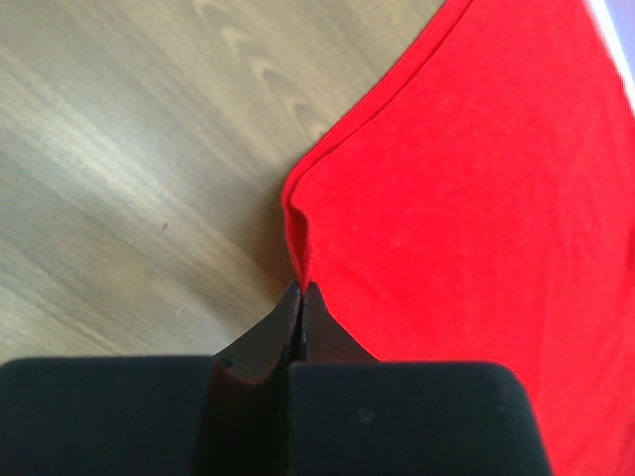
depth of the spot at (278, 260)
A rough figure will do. Measured from the camera, the spot at (278, 260) is 24 cm away.
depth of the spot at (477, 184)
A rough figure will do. Measured from the camera, the spot at (477, 184) is 32 cm away.
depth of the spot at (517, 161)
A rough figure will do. Measured from the camera, the spot at (517, 161) is 34 cm away.
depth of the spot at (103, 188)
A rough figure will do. Measured from the camera, the spot at (103, 188) is 19 cm away.
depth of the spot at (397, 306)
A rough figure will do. Measured from the camera, the spot at (397, 306) is 29 cm away.
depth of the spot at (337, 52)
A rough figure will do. Measured from the camera, the spot at (337, 52) is 25 cm away.
